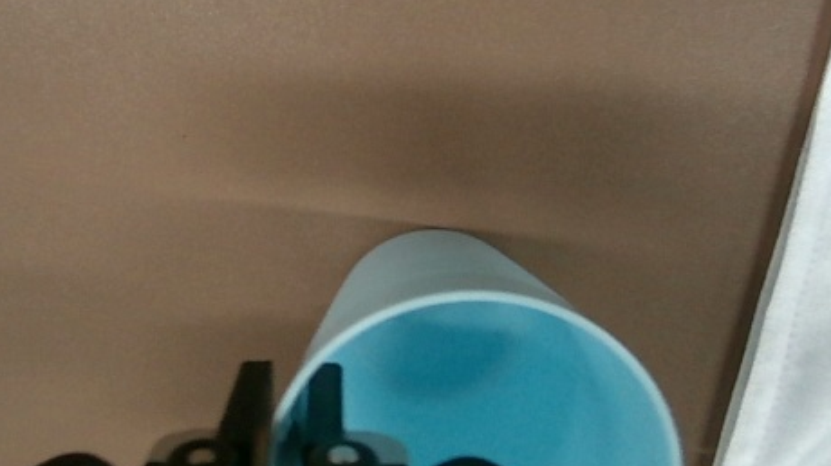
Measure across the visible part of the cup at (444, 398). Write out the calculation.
Physical size ≈ 7.2 cm
Endpoints: (279, 404), (658, 391)
Size in the image = √((658 - 279)² + (404 - 391)²) = 379 px
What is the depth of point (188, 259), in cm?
20.9
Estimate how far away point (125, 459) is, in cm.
22.0
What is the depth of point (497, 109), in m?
0.20
